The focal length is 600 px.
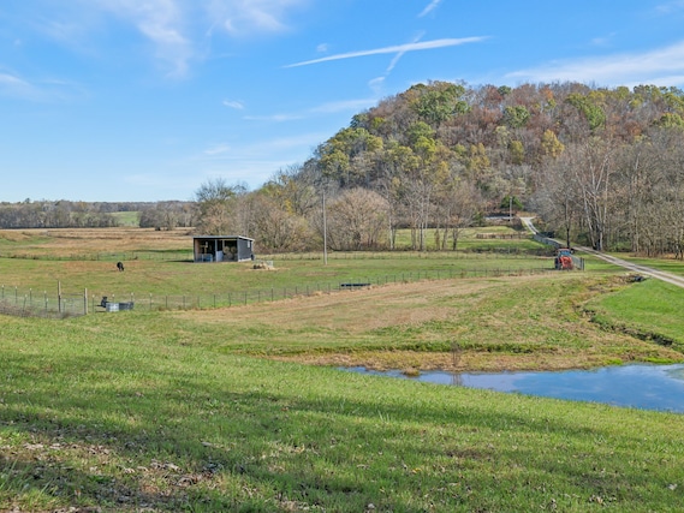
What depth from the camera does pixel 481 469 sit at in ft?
24.7

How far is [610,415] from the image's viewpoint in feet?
42.9

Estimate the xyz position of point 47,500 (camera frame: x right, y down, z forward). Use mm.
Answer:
(-2702, 2240, 5562)

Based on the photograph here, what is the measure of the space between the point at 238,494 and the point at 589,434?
21.7 feet

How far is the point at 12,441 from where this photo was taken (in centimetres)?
729

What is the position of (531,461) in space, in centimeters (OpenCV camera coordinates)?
(251, 272, 796)

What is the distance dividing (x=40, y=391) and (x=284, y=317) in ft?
86.6

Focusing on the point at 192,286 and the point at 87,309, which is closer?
the point at 87,309

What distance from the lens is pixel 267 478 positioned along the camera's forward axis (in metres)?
6.83

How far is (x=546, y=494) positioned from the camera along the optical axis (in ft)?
22.1

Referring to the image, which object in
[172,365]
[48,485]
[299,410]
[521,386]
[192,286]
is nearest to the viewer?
[48,485]

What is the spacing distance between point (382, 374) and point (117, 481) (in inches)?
738

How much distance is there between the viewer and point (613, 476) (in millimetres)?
7527

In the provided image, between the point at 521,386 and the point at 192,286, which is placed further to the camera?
the point at 192,286

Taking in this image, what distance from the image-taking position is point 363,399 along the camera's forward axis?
12.4 m

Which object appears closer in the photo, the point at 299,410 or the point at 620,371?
the point at 299,410

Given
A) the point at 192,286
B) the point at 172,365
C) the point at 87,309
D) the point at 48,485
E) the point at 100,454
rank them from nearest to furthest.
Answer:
the point at 48,485
the point at 100,454
the point at 172,365
the point at 87,309
the point at 192,286

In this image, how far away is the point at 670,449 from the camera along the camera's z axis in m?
9.24

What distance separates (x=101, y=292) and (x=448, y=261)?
43.8 meters

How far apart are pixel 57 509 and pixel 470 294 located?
41.2 meters

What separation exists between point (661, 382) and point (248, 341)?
59.0ft

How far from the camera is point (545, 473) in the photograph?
24.5 ft

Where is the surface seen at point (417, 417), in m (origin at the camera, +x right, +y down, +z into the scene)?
(1.34, 2.85, 10.68)
